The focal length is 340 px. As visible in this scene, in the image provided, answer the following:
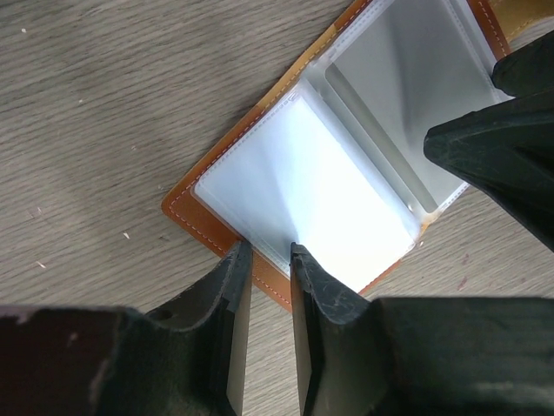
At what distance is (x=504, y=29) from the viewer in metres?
0.147

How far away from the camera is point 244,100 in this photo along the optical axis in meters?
0.135

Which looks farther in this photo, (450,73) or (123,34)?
(450,73)

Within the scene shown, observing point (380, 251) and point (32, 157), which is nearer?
point (32, 157)

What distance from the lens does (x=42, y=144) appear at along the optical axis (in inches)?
4.82

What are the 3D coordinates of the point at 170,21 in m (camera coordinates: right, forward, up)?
(-0.038, 0.121, 0.066)

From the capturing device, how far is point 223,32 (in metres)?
0.126

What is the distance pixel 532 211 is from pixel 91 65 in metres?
0.158

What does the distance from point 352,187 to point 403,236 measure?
37 mm

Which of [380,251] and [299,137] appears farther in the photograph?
[380,251]

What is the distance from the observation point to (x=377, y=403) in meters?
0.039

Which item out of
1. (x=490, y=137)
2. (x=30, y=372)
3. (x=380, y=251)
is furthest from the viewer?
(x=380, y=251)

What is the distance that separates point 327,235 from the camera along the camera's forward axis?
153mm

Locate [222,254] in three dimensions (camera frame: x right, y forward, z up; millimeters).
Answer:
(-24, 149, -20)

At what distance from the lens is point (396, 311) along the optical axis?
34mm

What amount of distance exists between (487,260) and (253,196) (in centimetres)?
14.6

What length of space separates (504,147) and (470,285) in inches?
4.82

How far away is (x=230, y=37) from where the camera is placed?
0.127 m

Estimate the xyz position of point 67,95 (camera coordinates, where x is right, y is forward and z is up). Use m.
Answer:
(-0.074, 0.120, 0.040)

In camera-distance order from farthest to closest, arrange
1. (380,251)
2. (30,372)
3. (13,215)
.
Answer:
1. (380,251)
2. (13,215)
3. (30,372)

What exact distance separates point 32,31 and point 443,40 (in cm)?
15.1

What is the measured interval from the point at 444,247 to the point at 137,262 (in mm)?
155

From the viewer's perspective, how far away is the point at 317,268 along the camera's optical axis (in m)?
0.110
